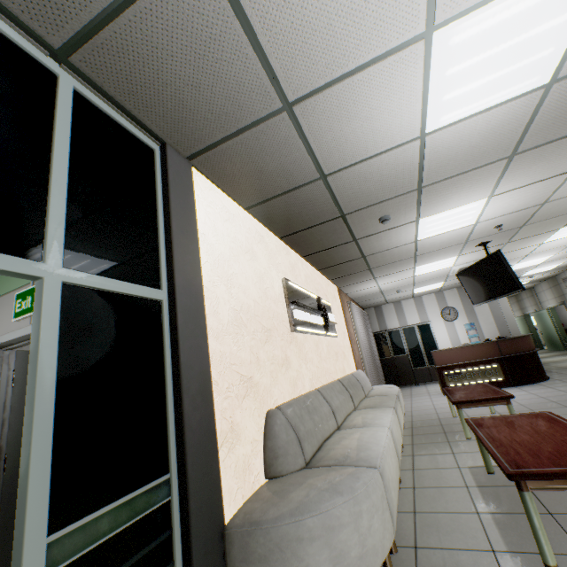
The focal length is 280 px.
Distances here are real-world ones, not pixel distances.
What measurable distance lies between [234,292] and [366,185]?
201 centimetres

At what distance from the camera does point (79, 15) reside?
4.74ft

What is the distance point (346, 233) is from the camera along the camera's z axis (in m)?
4.52

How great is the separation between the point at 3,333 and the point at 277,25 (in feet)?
11.5

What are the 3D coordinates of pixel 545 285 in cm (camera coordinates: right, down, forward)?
(1256, 11, 1360)

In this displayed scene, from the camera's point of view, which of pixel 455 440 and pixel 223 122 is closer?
pixel 223 122

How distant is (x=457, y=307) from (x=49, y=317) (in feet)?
40.9

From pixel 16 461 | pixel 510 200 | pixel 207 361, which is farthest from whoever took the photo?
pixel 510 200

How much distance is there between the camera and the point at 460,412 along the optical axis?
423cm

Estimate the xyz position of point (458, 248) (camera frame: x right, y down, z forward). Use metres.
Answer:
(3.88, -0.78, 6.29)

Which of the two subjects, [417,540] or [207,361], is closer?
[207,361]

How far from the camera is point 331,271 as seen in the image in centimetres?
631

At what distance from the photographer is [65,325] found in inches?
52.4

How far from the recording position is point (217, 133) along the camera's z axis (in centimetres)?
228

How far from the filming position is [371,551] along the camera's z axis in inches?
68.6

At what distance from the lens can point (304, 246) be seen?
474 cm

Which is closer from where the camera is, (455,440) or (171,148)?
(171,148)

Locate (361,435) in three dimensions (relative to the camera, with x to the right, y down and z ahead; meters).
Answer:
(0.81, 1.57, 2.93)

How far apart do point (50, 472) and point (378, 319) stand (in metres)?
12.0

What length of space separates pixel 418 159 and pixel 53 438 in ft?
11.9

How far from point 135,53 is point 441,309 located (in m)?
12.1

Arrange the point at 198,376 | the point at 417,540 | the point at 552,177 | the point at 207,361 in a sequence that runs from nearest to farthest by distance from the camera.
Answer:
1. the point at 198,376
2. the point at 207,361
3. the point at 417,540
4. the point at 552,177

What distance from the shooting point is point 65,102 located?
63.7 inches
